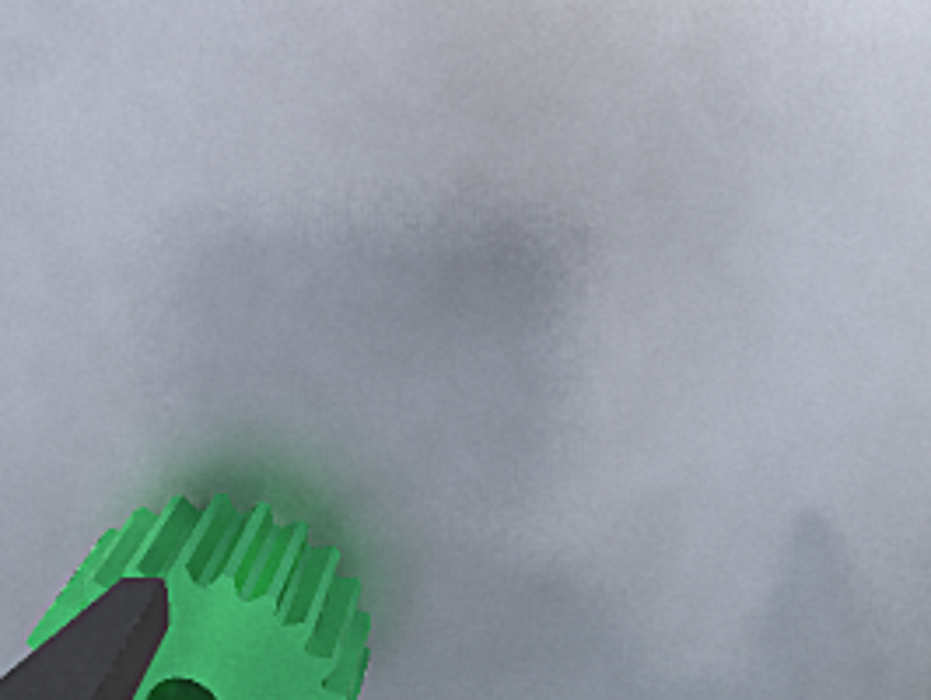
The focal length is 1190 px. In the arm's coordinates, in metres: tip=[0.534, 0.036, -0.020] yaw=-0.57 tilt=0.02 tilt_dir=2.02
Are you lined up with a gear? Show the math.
Gear: pixel (246, 649)
Where the gripper would land: (583, 361)
Offset right in the image ≈ -0.047 m
Offset up in the image ≈ -0.037 m
Image right, in the arm's axes = (cos(yaw), sin(yaw)) = (cos(-0.57), sin(-0.57)) = (0.842, -0.540)
Image up, in the arm's axes = (-sin(yaw), cos(yaw)) = (0.540, 0.842)
Move = offset right × image right + offset up × image up = -0.047 × (0.842, -0.540) + (-0.037) × (0.540, 0.842) = (-0.060, -0.006) m
Target = tip + move = (0.534, 0.036) + (-0.060, -0.006) = (0.474, 0.030) m
Distance to move = √((-0.060)² + (-0.006)²) = 0.060 m
Lined up (within 0.02 m)? 0.060 ≥ 0.02, so no
